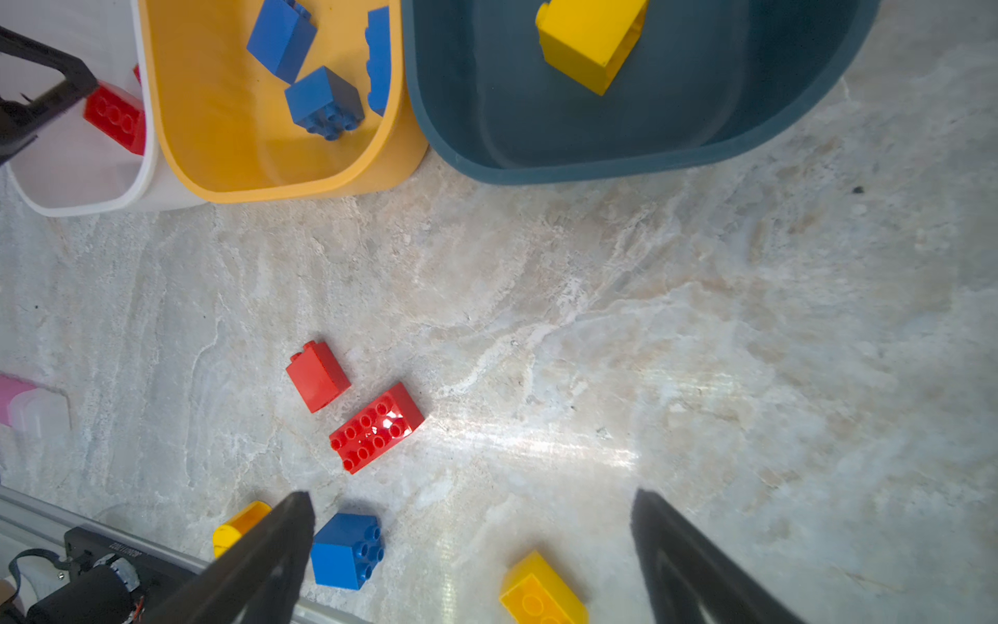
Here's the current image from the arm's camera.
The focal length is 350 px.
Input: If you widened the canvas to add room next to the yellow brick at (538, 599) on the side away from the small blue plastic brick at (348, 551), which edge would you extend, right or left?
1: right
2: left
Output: 1
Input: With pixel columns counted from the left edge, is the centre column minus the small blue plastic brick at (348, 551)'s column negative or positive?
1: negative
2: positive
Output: 2
